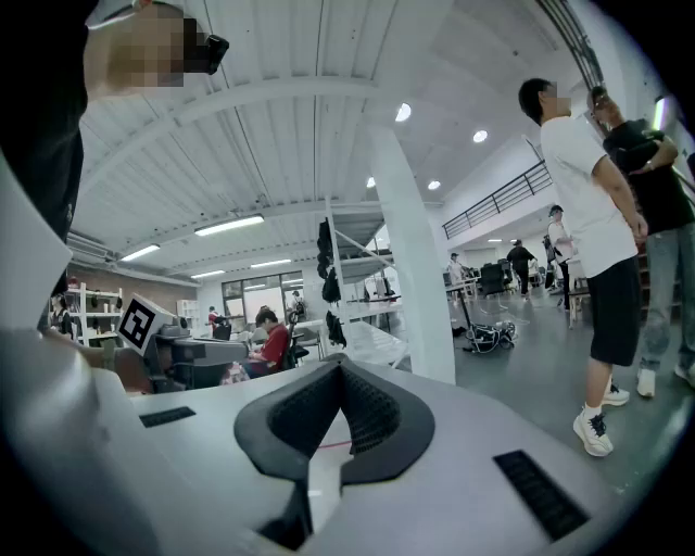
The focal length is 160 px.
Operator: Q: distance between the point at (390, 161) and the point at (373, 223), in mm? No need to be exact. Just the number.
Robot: 589
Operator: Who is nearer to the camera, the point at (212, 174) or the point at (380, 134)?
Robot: point at (380, 134)
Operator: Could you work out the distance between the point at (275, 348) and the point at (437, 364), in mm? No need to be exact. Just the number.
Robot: 1431
